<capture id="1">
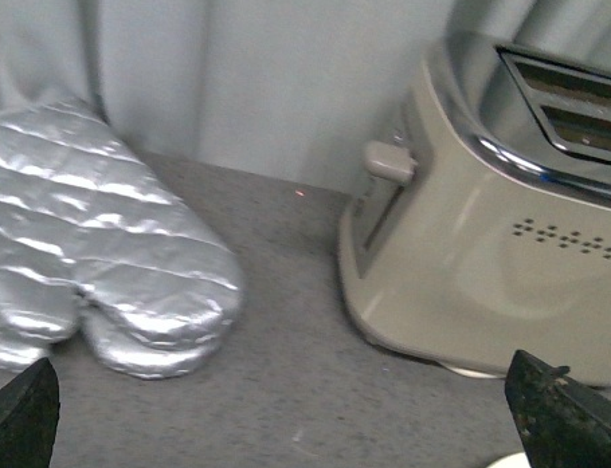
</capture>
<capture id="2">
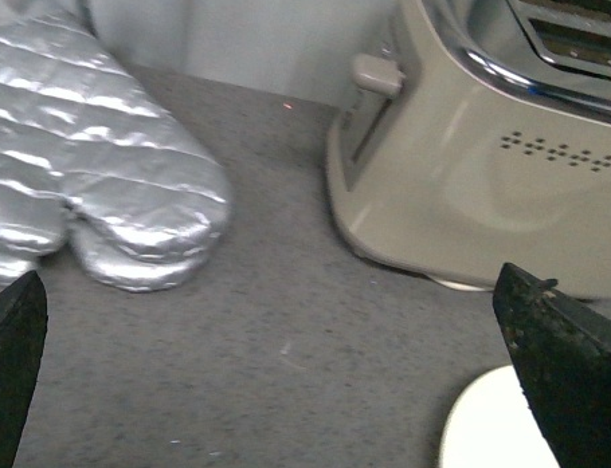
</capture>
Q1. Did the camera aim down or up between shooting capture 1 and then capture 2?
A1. down

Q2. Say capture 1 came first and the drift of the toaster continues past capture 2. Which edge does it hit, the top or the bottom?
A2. the top

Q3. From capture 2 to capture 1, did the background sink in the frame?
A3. yes

